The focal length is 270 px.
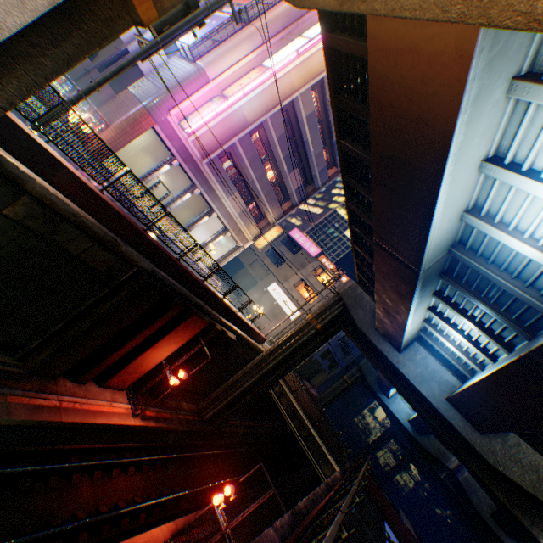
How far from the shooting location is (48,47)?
4867 mm

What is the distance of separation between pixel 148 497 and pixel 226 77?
2490 cm

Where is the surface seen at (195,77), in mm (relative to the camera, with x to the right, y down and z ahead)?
(-4916, -12552, 17578)

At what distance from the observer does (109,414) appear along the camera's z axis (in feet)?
42.6

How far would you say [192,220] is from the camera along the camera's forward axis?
3269 centimetres

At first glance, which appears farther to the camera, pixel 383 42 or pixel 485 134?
pixel 485 134

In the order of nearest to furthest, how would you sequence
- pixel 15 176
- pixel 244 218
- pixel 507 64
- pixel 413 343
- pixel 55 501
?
pixel 507 64 < pixel 15 176 < pixel 55 501 < pixel 413 343 < pixel 244 218

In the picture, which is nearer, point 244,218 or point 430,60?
point 430,60

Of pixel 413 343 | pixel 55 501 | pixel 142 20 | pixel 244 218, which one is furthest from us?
pixel 244 218

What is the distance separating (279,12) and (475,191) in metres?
19.2

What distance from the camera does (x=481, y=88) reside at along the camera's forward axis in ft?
14.6

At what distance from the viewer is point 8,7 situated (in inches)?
163

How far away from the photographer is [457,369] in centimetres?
1584

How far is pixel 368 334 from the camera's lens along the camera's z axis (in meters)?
18.7

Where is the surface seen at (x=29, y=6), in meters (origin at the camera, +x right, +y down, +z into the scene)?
(-3.79, -4.15, 4.25)

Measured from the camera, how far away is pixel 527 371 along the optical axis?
762 centimetres

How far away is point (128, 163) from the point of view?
25219 millimetres

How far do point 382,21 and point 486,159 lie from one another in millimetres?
3810

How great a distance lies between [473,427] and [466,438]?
70cm

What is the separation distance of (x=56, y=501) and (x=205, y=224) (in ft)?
88.3

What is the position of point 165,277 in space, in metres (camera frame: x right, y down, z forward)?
(-4.81, 0.29, 12.36)

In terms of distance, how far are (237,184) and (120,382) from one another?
18890mm
